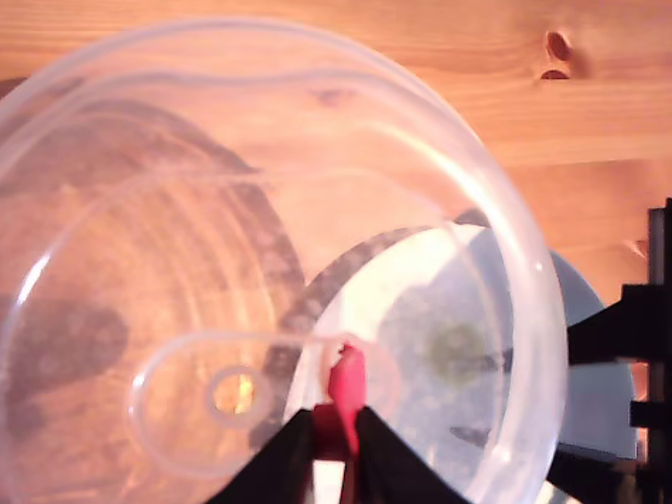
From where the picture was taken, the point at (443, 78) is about 33.5 cm away.
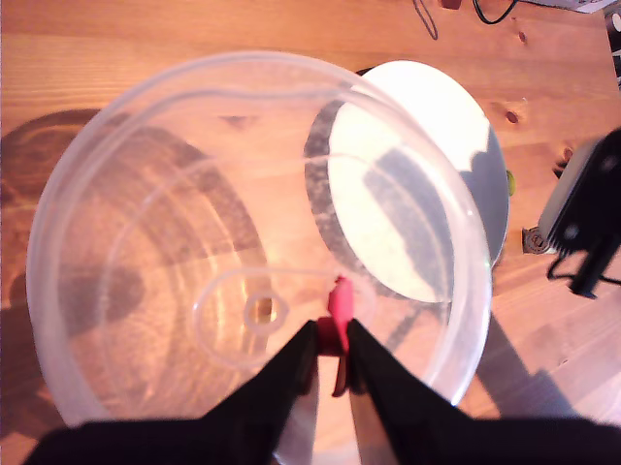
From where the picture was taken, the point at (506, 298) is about 42.7 cm away.
